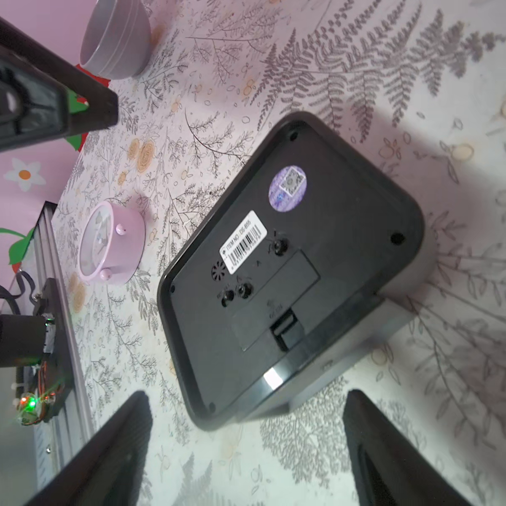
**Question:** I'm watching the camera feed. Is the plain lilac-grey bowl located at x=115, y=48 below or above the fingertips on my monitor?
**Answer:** Above

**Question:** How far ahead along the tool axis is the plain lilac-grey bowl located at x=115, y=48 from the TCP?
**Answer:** 35.6 centimeters

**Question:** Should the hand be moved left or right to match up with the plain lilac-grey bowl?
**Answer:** Left

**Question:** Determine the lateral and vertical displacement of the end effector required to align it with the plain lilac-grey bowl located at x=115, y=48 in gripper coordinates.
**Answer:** 16.8 centimeters to the left, then 13.8 centimeters up

